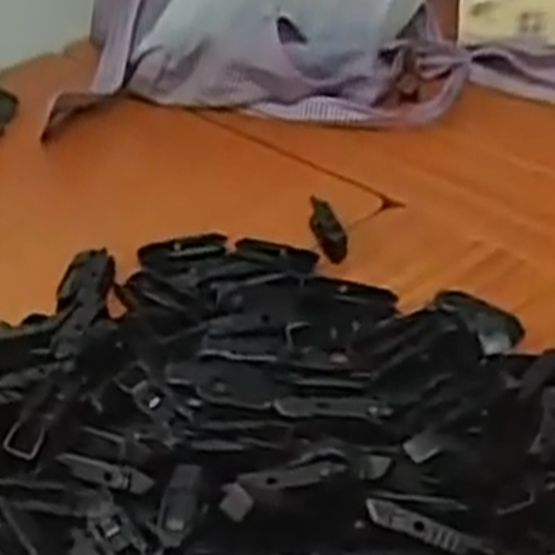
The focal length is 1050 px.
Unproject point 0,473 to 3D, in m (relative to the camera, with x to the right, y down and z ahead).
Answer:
(-0.153, 0.108, 0.564)

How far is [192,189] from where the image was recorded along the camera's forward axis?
1.040 metres

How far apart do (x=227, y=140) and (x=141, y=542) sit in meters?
0.513

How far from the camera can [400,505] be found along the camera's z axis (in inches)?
20.84

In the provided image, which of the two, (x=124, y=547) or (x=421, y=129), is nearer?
(x=124, y=547)

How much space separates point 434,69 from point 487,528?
1.886 ft

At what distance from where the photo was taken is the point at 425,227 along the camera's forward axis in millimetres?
800

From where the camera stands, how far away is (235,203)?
103.7cm

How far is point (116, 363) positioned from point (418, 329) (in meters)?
0.183

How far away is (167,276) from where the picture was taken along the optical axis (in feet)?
2.470

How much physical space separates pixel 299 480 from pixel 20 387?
0.179m

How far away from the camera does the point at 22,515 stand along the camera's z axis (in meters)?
0.539

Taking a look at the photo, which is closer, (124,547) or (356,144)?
(124,547)

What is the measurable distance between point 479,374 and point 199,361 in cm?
16.5

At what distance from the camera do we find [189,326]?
2.201 feet

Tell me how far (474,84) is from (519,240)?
265mm

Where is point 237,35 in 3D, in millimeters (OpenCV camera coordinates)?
(-38, -215, 988)

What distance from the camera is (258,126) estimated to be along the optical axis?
3.089 feet

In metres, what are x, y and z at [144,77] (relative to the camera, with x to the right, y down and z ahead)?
(-0.123, -0.182, 0.994)

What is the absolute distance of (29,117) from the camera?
1038 millimetres
